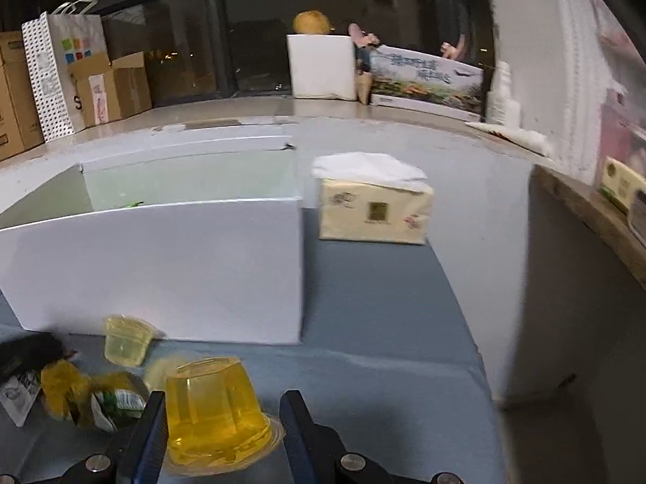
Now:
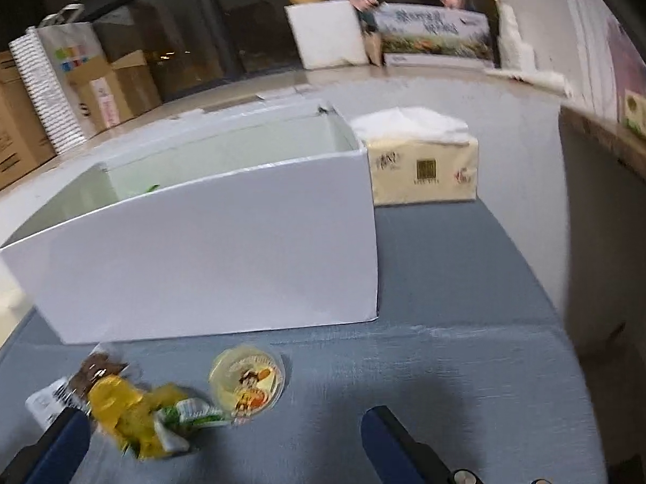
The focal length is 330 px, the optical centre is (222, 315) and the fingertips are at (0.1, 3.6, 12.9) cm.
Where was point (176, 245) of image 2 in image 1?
[130, 258]
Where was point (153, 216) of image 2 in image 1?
[116, 229]
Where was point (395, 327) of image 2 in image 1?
[316, 351]
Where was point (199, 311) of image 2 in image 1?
[142, 316]
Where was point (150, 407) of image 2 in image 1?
[90, 389]
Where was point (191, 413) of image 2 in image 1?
[127, 403]
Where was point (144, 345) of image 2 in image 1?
[91, 339]
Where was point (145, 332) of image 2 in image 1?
[93, 328]
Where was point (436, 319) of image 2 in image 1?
[356, 348]
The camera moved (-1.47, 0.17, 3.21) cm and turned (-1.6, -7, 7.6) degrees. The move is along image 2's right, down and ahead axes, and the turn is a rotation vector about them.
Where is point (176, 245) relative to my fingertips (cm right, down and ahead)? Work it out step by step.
Match in image 1: (130, 258)
Lens distortion: too large to triangulate
Depth: about 19.0 cm
Right of the camera: about -2.7 cm
Down from the camera: about -4.2 cm
From the fingertips = (right, down, depth) - fingertips = (-2.7, -4.2, 19.0) - (0.1, 3.6, 12.9) = (-2.8, -7.8, 6.1) cm
If I closed now, would that point be between the fingertips? no
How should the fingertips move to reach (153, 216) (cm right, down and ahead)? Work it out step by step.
Match in image 1: (116, 229)
Lens distortion: small
Corrected for the turn = (116, 229) rotated by (1.6, 7, -7.6) degrees = (148, 234)
Shift in y = 234 - 216 = 18 px
Pixels from centre = 234 - 315 = -81 px
Depth = (focal length * move down - pixels from centre * move ahead) / shift = (330 * 0.17 - (-81) * 3.21) / 18 = (56.1 - (-260.01)) / 18 = 316.11 / 18 = 17.6 cm
Right of the camera: about -3.8 cm
Down from the camera: about -5.6 cm
From the fingertips = (right, down, depth) - fingertips = (-3.8, -5.6, 17.6) - (0.1, 3.6, 12.9) = (-3.9, -9.2, 4.7) cm
If I closed now, would that point be between the fingertips? no
